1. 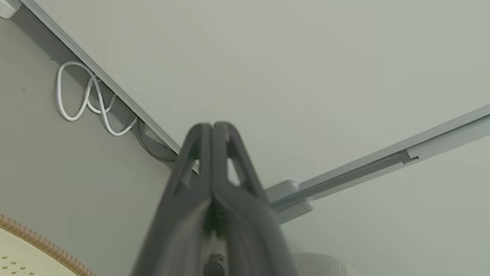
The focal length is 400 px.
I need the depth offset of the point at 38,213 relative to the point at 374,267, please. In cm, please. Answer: -55.7 centimetres
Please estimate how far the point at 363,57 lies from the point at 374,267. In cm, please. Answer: 68.8 centimetres
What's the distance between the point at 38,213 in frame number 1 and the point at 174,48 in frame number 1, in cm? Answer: 36.7 centimetres
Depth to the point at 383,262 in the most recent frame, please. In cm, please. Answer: 115.1 centimetres
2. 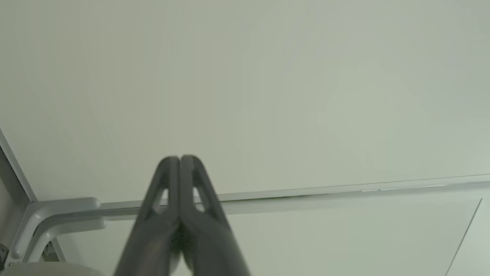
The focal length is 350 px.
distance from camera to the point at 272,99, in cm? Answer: 74.2 centimetres
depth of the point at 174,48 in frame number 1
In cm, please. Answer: 73.4 centimetres
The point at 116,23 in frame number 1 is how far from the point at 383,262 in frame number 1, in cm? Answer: 94.8 centimetres
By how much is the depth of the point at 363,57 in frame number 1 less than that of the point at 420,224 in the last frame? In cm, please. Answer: 26.5 centimetres
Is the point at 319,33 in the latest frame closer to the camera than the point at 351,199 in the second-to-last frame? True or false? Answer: True
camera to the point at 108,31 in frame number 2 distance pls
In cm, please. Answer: 61.2 centimetres
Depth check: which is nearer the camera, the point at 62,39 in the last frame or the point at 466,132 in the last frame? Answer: The point at 62,39 in the last frame
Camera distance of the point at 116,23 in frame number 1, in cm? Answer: 70.3 centimetres
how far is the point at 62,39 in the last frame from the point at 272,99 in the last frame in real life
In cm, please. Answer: 42.5 centimetres
